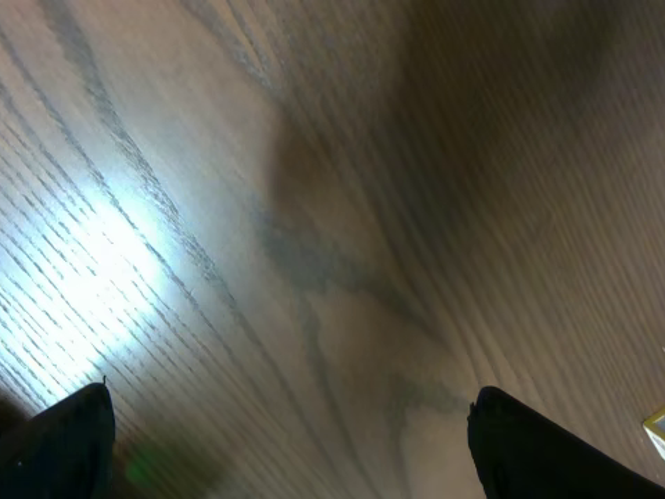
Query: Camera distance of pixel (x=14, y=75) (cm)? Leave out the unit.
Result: 17.2
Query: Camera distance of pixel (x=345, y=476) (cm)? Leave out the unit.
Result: 25.0
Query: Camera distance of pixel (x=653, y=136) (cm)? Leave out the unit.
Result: 23.3
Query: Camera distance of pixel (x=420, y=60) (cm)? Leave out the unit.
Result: 20.2
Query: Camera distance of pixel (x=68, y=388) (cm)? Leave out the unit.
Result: 20.9
